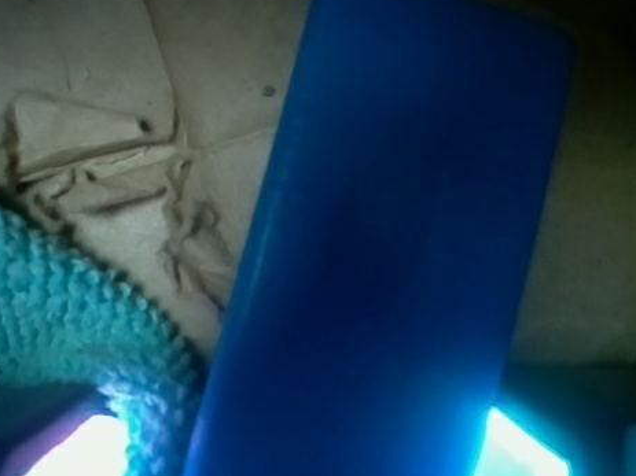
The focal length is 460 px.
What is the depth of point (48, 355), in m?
0.067
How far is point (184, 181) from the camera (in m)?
0.062
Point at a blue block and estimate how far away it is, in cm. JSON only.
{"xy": [372, 312], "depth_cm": 6.1}
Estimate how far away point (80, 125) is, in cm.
6.2
